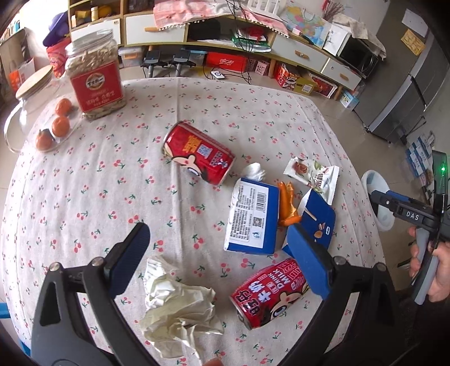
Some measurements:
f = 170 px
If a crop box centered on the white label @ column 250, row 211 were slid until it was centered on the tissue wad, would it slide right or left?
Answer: left
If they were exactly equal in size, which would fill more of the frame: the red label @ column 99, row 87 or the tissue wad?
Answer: the tissue wad
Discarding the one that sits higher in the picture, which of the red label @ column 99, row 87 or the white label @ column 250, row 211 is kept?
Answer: the white label
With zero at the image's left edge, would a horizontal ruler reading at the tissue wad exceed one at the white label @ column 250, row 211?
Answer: no
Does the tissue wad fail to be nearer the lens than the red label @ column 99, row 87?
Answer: no
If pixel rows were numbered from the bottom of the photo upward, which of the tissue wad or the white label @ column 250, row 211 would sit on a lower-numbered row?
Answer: the tissue wad
